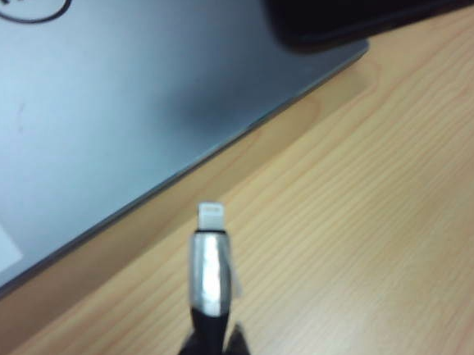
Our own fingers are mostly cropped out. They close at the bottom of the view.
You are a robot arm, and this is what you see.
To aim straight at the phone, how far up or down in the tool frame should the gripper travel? up 7.0 cm
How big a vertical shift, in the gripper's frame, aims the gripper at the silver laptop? up 3.6 cm
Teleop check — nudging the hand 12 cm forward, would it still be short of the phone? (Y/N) N
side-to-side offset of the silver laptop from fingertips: left 5.5 cm
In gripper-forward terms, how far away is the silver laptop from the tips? 10.7 cm
